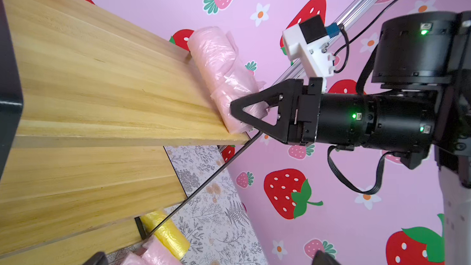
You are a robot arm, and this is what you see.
fingers to the pink roll near <157, 256> how far
a. 0.424 m b. 0.917 m c. 0.623 m d. 1.349 m
a
Tell me the sideways distance I'd have to cover to line up with the yellow plastic roll near <168, 233>.
a. right: 0.109 m b. left: 0.109 m
b
How far is the yellow plastic roll near <168, 233> in front of your fingers, counting only the gripper's forward direction?
a. 0.555 m b. 0.290 m c. 0.152 m d. 0.079 m
b
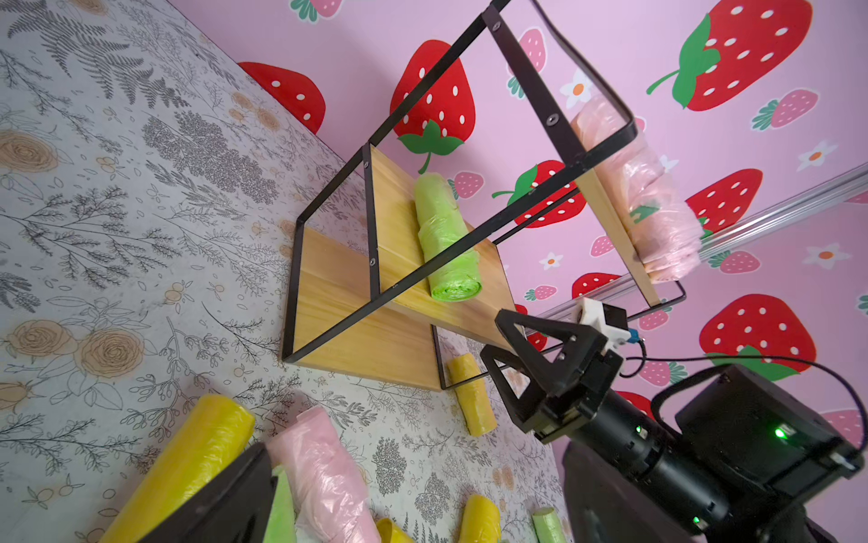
fingers to the yellow plastic roll near <209, 442> how far
a. 0.227 m b. 0.750 m c. 0.503 m d. 0.338 m
a
Tell me the sideways distance I'd have to cover to line up with the green roll near <456, 281>.
a. right: 0.032 m b. left: 0.032 m
a
How far is the green roll near <456, 281> in front of your fingers, counting only the gripper's forward direction?
a. 0.125 m b. 0.547 m c. 0.334 m d. 0.204 m
d
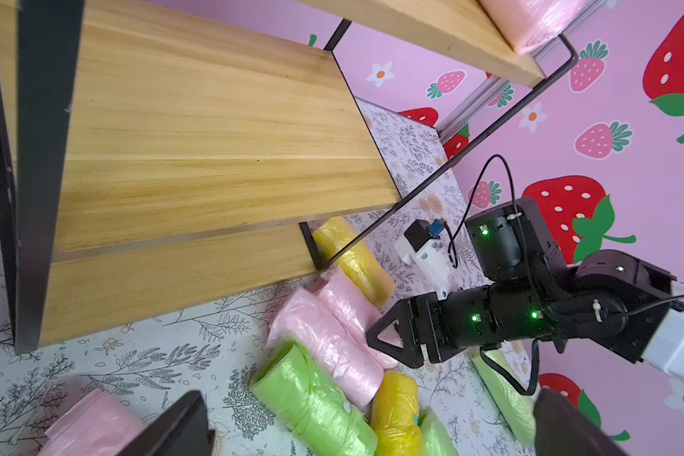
fingers to the yellow plastic roll near <335, 233> how far
a. 0.387 m b. 1.679 m c. 0.806 m d. 0.186 m
a
Tell me the sideways distance I'd have to cover to line up with the green roll near <292, 384>.
a. right: 0.082 m b. left: 0.082 m
b
How far is the green roll near <292, 384> in front of your fingers, counting only the gripper's forward direction?
a. 0.169 m b. 0.112 m
a
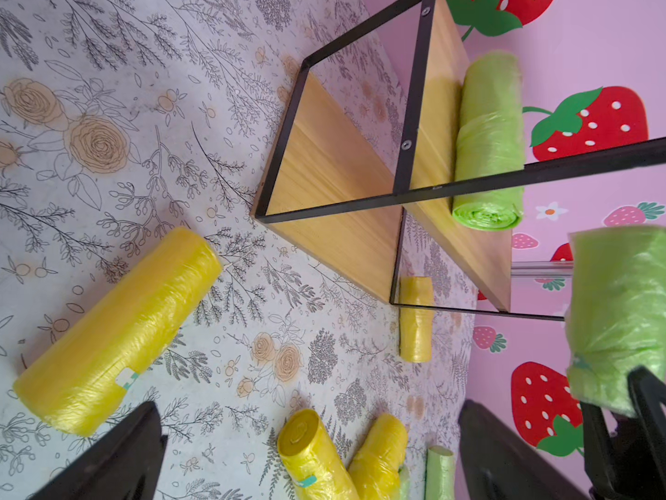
fingers to the yellow plastic roll near <73, 387> how far
a. 0.162 m b. 0.062 m c. 0.100 m
a
Tell me the sideways distance I'd have to cover to line up with the green roll near <620, 316>.
a. right: 0.220 m b. left: 0.220 m
a
How far is the green roll near <620, 316> in front of your fingers, counting only the gripper's forward direction?
a. 0.162 m b. 0.078 m c. 0.112 m
c
